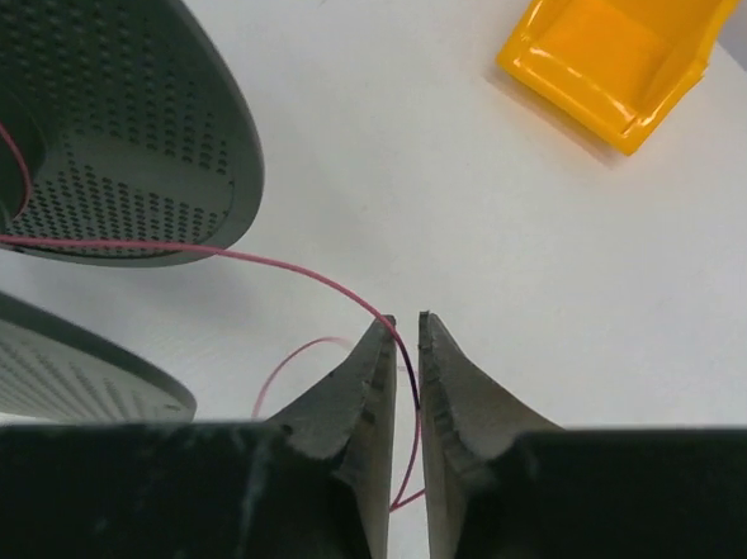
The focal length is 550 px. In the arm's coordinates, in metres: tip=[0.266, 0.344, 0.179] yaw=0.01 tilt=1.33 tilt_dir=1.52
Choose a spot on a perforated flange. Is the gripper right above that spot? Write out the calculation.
Perforated flange: pixel (69, 19)
Going straight down, the gripper lands at: (342, 419)
Offset right in the image ≈ -0.078 m
Offset up in the image ≈ 0.038 m
Image right, in the arm's axes = (cos(yaw), sin(yaw)) = (cos(0.01), sin(0.01)) = (1.000, 0.010)
Image up, in the arm's axes = (-sin(yaw), cos(yaw)) = (-0.010, 1.000)
Move = offset right × image right + offset up × image up = -0.078 × (1.000, 0.010) + 0.038 × (-0.010, 1.000) = (-0.078, 0.037) m
Goal = tip + move = (0.266, 0.344) + (-0.078, 0.037) = (0.188, 0.381) m
Length of the move = √((-0.078)² + 0.037²) = 0.086 m
Lined up (within 0.02 m)? 0.086 ≥ 0.02, so no
